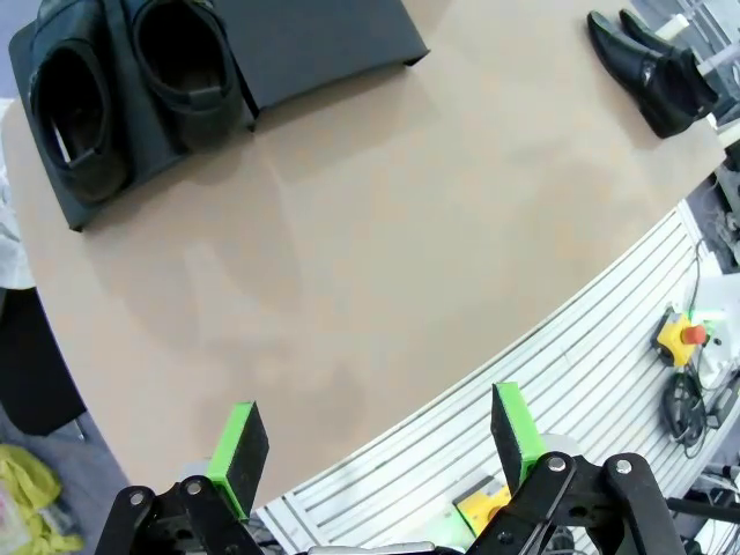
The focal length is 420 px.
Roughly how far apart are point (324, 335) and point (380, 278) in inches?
3.39

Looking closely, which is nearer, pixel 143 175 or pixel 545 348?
pixel 143 175

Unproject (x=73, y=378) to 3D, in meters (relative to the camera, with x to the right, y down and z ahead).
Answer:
(-0.321, 0.097, 0.358)

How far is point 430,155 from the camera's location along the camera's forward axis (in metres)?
0.483

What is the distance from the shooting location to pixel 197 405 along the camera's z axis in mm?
387

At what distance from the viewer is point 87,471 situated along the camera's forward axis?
106.7cm

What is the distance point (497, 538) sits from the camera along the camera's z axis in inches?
2.86

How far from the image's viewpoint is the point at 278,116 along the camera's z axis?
44.7cm

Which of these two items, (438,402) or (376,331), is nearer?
(376,331)

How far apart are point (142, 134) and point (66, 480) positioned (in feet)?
4.429

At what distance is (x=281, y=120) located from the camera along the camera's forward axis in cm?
44.7

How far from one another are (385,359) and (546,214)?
28.1cm

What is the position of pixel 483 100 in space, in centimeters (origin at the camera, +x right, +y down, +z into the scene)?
(14.6, -25.1, 51.4)

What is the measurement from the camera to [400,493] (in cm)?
55.4

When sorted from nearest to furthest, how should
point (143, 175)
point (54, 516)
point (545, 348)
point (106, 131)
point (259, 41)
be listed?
1. point (106, 131)
2. point (143, 175)
3. point (259, 41)
4. point (545, 348)
5. point (54, 516)

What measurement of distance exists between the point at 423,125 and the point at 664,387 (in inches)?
27.14

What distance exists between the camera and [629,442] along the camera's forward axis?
0.655m

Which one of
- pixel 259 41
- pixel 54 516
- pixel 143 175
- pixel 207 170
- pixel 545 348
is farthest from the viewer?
pixel 54 516

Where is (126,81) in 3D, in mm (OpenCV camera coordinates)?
(-246, -203, 328)

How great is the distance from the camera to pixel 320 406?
1.364ft

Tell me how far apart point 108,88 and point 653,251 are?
91.2 centimetres

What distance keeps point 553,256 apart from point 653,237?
418 millimetres
